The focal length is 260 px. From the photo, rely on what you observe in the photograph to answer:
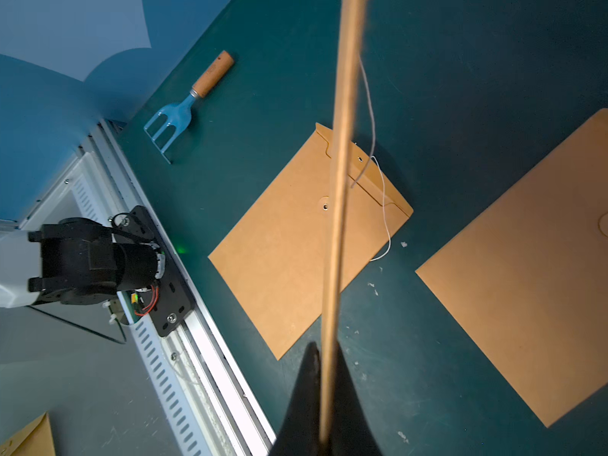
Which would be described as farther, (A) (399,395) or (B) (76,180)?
(B) (76,180)

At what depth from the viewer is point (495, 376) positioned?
256mm

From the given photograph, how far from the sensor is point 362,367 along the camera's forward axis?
0.30m

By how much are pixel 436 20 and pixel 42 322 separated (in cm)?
80.4

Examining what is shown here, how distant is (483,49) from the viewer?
0.966 ft

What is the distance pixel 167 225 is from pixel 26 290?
0.615 ft

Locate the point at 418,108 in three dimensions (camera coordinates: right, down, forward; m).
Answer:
(0.149, -0.143, 0.314)

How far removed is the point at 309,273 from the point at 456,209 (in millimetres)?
191

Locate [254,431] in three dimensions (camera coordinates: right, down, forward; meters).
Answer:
(-0.061, 0.237, 0.339)

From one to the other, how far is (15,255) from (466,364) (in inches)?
18.03

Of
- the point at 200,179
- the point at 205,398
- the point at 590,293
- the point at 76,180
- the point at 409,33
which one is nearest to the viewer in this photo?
the point at 590,293

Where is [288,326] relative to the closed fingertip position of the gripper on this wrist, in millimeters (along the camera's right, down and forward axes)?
(-25, 73, 242)

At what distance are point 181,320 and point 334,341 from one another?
37.6cm

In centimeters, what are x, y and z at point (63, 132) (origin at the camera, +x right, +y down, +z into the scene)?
(-46.6, -17.4, 51.6)

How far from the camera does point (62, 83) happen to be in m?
0.46

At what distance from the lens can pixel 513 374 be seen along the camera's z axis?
249mm

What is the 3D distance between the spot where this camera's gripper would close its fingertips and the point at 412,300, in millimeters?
230

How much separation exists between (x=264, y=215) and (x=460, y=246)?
0.25m

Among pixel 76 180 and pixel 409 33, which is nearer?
pixel 409 33

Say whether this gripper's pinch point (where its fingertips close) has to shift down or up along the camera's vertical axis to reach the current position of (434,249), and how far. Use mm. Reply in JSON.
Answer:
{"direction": "up", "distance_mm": 23}

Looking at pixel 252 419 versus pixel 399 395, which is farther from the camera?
pixel 252 419

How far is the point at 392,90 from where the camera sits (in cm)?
33.0

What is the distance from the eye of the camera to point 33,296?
274 mm

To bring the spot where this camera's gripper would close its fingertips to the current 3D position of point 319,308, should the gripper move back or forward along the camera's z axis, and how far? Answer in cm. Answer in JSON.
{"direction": "forward", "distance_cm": 23.1}

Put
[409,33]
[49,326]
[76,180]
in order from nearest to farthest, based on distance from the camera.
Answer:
[409,33], [49,326], [76,180]

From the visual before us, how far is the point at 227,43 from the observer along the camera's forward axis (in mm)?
450

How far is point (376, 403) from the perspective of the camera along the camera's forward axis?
29.2cm
